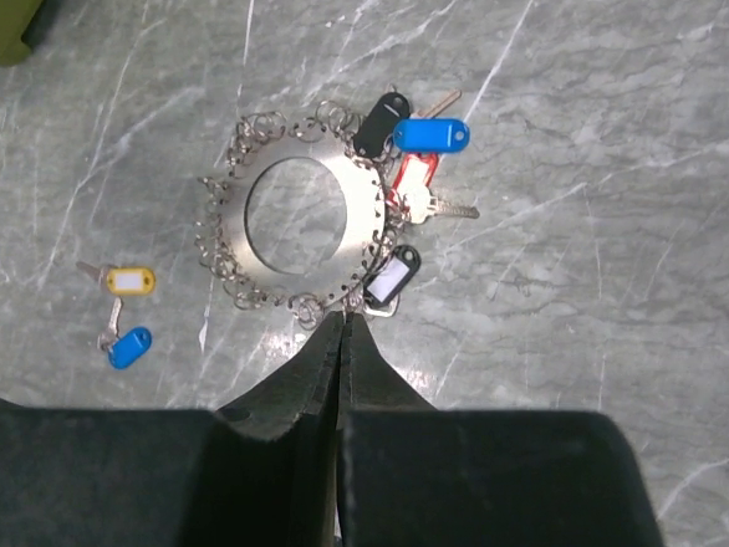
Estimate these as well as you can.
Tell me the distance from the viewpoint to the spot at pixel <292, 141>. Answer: 35.8 centimetres
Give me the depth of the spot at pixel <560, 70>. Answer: 29.3 centimetres
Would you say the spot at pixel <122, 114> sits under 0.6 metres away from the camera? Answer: yes
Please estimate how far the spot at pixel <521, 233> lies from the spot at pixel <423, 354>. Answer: 10.1 centimetres
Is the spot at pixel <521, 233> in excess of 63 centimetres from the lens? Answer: no
